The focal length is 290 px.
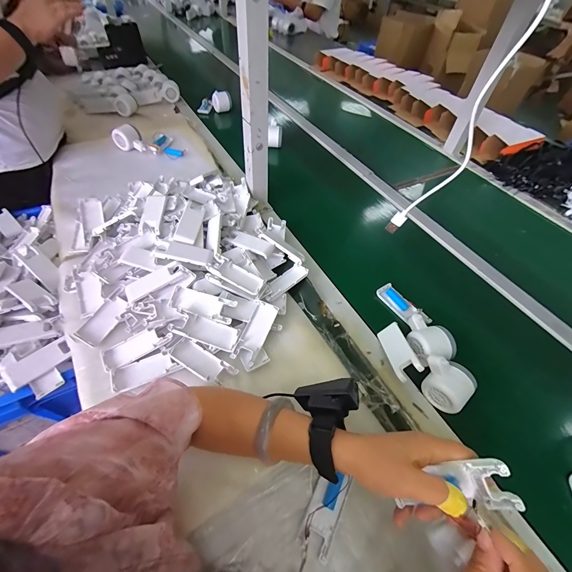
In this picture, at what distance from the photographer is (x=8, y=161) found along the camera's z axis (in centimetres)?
67.9

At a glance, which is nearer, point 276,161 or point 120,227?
point 120,227

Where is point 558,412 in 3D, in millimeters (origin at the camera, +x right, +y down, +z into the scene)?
(518, 241, 554)

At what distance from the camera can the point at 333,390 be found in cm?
32.3

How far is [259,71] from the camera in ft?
1.672

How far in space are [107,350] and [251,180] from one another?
1.469 ft

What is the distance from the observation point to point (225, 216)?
59.9 centimetres

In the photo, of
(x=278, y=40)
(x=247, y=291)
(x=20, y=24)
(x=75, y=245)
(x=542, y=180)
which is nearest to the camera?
(x=247, y=291)

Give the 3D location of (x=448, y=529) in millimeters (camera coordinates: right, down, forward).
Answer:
(155, 233, 279)

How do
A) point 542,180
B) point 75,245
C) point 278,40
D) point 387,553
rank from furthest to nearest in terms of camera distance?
point 278,40 → point 542,180 → point 75,245 → point 387,553

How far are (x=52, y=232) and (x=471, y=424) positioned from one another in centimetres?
105.6

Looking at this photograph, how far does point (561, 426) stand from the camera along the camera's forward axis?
0.542 m

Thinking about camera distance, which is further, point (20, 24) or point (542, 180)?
point (542, 180)

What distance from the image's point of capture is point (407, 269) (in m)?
0.806

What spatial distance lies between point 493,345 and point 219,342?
2.100ft

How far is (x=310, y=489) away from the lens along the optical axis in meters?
0.369

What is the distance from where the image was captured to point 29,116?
2.051ft

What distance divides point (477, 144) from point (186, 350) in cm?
105.6

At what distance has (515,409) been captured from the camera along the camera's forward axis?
61.6cm

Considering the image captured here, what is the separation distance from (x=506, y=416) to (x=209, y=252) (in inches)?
27.98

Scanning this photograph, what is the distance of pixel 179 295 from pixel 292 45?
2080mm

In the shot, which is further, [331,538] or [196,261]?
[196,261]

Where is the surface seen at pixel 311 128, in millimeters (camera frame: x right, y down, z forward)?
(83, -509, 942)
